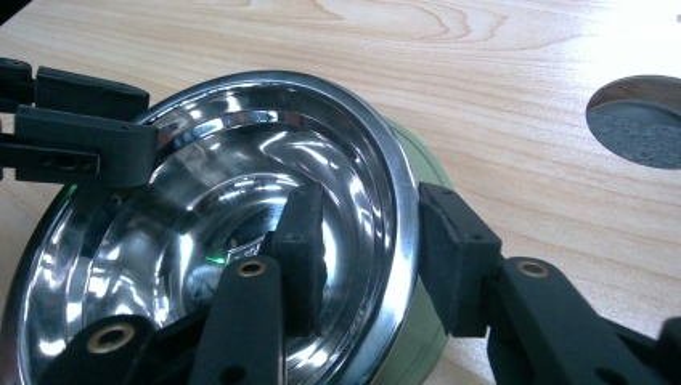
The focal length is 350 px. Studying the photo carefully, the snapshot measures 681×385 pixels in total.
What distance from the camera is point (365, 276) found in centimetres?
10.4

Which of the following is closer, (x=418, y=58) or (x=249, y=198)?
(x=249, y=198)

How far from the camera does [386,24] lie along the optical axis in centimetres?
21.5

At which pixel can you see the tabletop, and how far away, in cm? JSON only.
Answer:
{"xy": [497, 72], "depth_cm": 17.6}

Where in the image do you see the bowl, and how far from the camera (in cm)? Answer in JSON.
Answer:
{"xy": [217, 223], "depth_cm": 15.2}

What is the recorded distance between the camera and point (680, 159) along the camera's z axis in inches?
5.44

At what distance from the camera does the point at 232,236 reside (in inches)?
5.85

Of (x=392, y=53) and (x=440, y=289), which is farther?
(x=392, y=53)

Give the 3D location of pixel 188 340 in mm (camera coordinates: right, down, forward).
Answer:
(-26, 26, 61)

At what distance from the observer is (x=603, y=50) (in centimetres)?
16.8

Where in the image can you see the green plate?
(418, 161)

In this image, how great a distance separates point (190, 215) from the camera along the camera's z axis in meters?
0.151

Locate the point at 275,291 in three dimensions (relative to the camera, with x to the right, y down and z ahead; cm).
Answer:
(-1.1, 1.7, 6.1)

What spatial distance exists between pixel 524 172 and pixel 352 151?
0.269ft

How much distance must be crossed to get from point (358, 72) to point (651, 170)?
0.463ft

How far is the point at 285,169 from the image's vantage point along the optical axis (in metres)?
0.146

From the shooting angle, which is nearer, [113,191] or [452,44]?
[113,191]

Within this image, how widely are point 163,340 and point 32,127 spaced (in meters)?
0.073

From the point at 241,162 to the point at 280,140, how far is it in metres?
0.023

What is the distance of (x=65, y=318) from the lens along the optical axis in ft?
0.344
